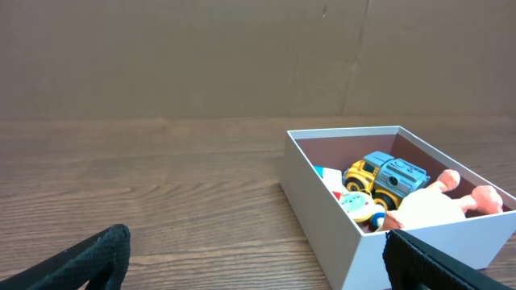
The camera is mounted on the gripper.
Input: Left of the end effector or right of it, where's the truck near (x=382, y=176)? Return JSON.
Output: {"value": "right"}
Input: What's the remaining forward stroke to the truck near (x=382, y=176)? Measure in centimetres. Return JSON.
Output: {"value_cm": 22.2}
